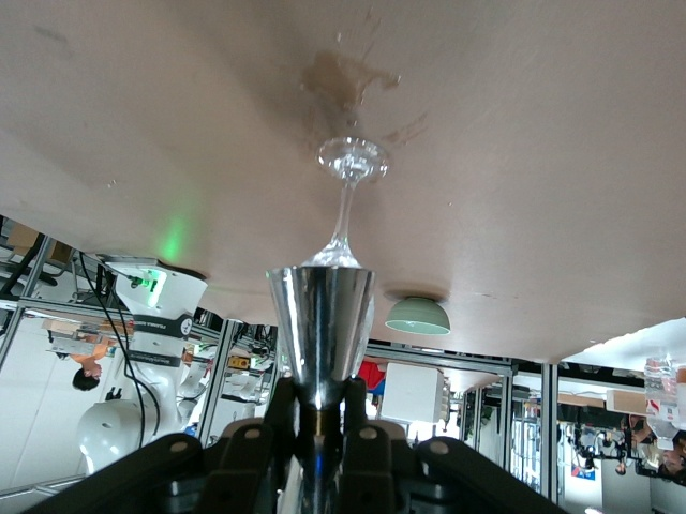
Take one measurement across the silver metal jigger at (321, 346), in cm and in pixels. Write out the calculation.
Real span ≈ 4.9 cm
Opposite edges: (321, 267), (321, 409)
Span in the image = 409 − 267 = 142 px
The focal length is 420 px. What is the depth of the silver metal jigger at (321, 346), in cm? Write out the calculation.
Distance = focal length × real span ÷ span in the image = 420 × 4.9 ÷ 142 = 14.5 cm
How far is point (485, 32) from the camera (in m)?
0.235
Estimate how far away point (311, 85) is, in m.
0.298
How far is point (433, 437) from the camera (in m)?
0.113
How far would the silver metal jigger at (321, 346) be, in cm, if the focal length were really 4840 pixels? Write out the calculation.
Distance = focal length × real span ÷ span in the image = 4840 × 4.9 ÷ 142 = 167.0 cm
